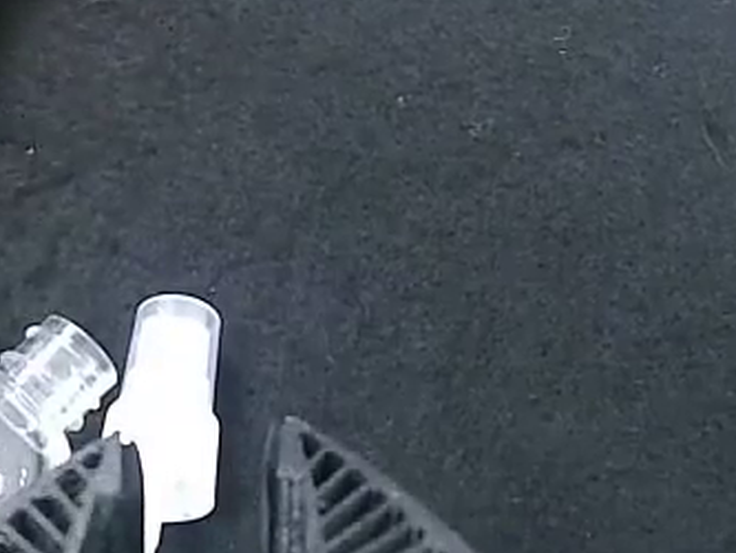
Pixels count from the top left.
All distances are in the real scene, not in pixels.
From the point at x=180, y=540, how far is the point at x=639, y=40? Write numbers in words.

Seventeen centimetres

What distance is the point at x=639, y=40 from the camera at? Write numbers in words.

Twenty-six centimetres

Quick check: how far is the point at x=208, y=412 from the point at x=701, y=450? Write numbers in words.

Ten centimetres

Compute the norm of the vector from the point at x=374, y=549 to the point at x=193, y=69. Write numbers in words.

Sixteen centimetres

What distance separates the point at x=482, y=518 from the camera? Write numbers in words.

Nineteen centimetres

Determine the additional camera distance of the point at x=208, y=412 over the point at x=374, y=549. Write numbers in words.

Seven centimetres

